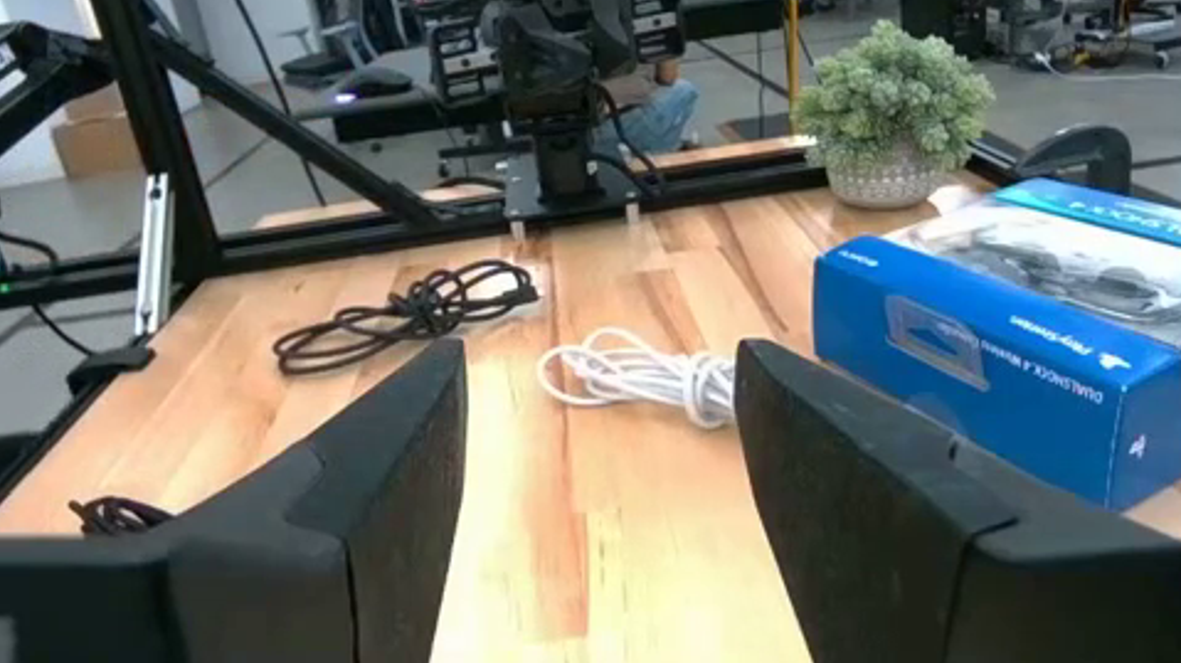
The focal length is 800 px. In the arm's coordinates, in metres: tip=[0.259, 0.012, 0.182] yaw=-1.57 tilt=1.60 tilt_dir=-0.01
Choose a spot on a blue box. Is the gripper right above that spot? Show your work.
Blue box: pixel (1093, 324)
Spot straight below the gripper: below the image
Gap right in the image ~ 0.216 m
Gap up in the image ~ 0.214 m
Image right, in the arm's axes = (cos(yaw), sin(yaw)) = (cos(-1.57), sin(-1.57)) = (0.001, -1.000)
Image up, in the arm's axes = (-sin(yaw), cos(yaw)) = (1.000, 0.001)
Move = gap right * image right + gap up * image up = 0.216 * (0.001, -1.000) + 0.214 * (1.000, 0.001) = (0.214, -0.216) m
New position = tip + move = (0.259, 0.012) + (0.214, -0.216) = (0.473, -0.204) m
Distance to move = sqrt(0.214**2 + (-0.216)**2) = 0.304 m
Lined up (within 0.02 m)? 0.304 >= 0.02, so no
